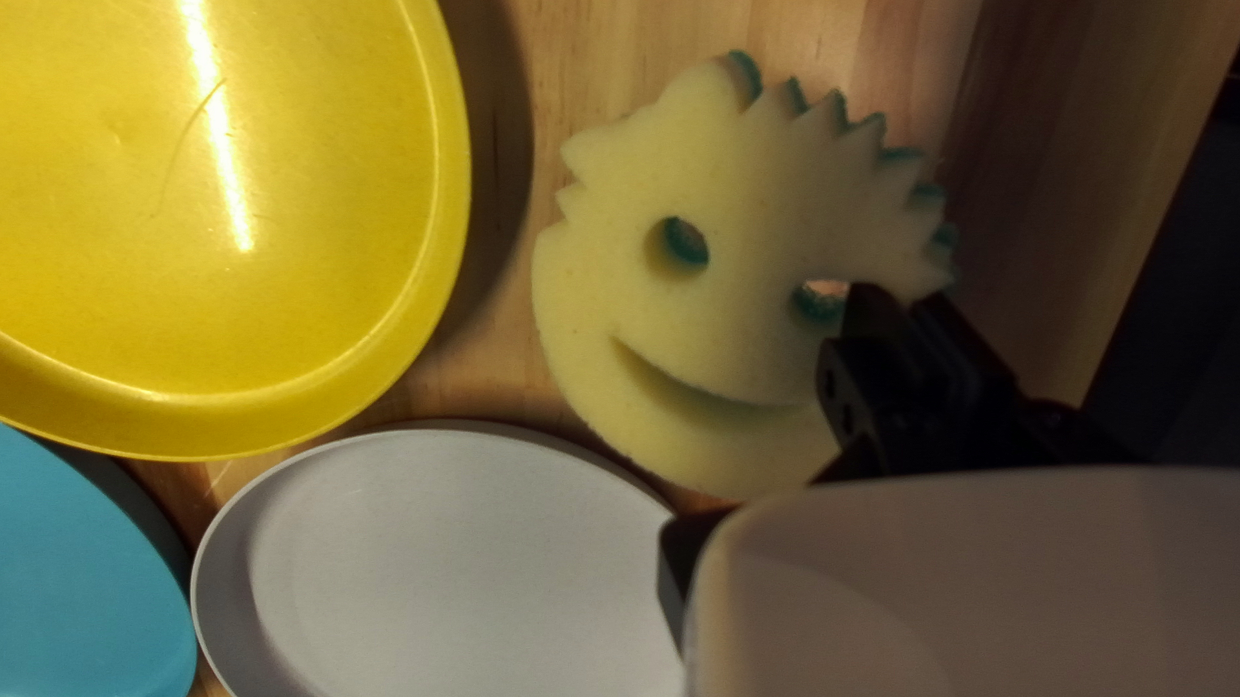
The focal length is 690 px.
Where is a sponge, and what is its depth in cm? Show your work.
Pixel: (743, 204)
Opposite edges: (606, 440), (836, 93)
Size in the image = √((836 - 606)² + (440 - 93)²) = 416 px
Actual size ≈ 9.6 cm
Depth = focal length × actual size / size in the image = 690 × 9.6 / 416 = 15.9 cm
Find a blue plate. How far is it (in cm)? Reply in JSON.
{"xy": [97, 628], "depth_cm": 34.9}
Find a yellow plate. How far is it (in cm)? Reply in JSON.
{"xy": [234, 136], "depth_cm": 23.2}
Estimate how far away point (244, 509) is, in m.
0.292
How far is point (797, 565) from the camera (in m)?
0.070
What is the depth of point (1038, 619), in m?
0.063
